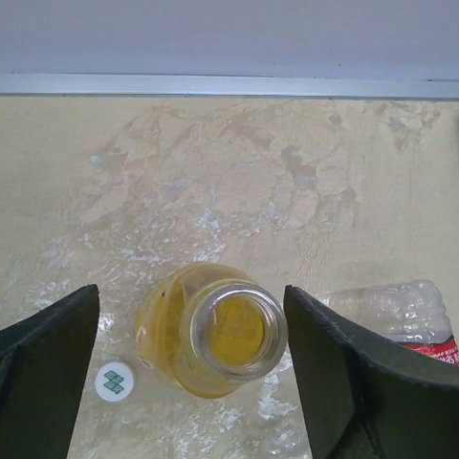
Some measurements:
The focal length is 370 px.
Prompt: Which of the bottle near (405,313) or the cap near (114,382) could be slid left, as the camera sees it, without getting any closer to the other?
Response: The cap

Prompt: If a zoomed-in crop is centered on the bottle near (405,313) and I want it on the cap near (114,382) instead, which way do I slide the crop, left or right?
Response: Left

